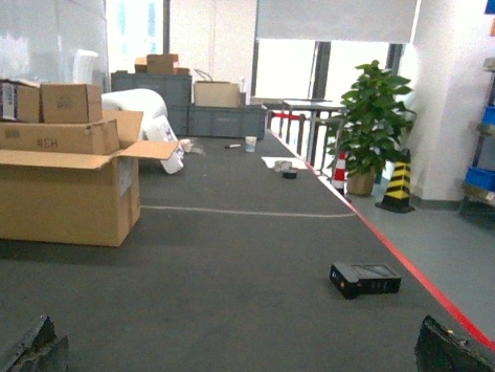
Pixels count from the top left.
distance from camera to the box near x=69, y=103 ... 1.067 m
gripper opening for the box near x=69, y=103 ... 0.095 m
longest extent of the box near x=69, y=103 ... 0.148 m
